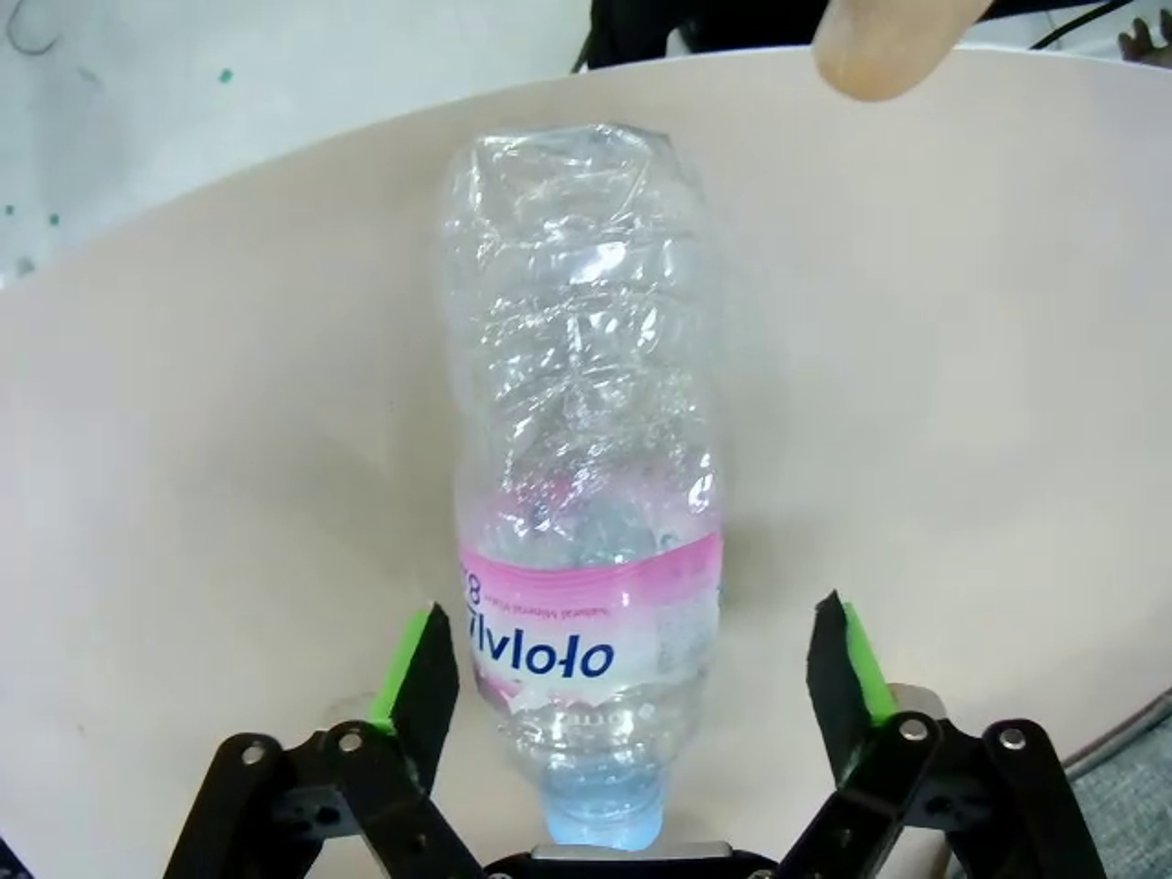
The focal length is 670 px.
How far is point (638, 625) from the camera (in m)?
0.116
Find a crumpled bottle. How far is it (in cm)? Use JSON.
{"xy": [581, 495], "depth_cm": 11.1}
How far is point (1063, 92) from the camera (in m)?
0.143
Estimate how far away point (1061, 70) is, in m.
0.141
